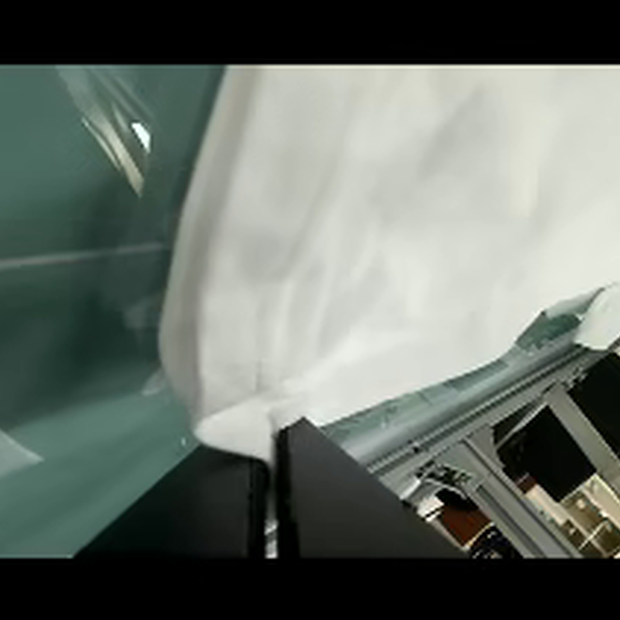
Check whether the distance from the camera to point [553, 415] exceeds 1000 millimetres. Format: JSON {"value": false}
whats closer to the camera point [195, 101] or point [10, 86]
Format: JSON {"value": "point [10, 86]"}
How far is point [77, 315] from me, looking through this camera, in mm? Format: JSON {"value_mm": 123}
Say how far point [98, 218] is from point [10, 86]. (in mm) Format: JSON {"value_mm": 28}
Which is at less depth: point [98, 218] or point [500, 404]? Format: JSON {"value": "point [98, 218]"}
